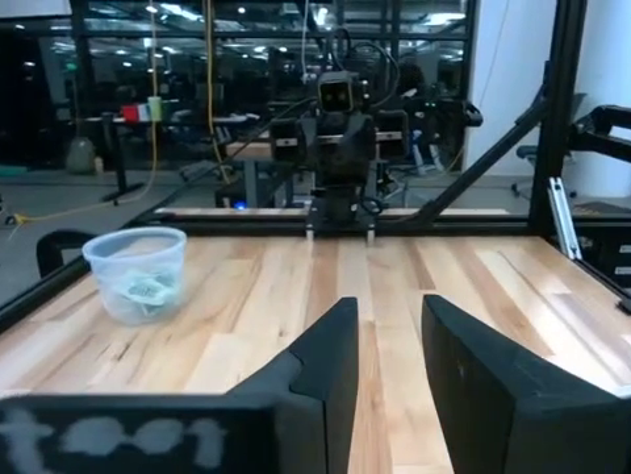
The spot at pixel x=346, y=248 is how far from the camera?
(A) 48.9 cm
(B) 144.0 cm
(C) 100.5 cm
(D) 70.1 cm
(D) 70.1 cm
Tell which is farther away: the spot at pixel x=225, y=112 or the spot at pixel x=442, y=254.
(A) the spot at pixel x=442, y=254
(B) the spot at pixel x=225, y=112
(B) the spot at pixel x=225, y=112
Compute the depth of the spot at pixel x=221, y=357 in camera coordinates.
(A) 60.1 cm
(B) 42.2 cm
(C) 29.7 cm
(B) 42.2 cm
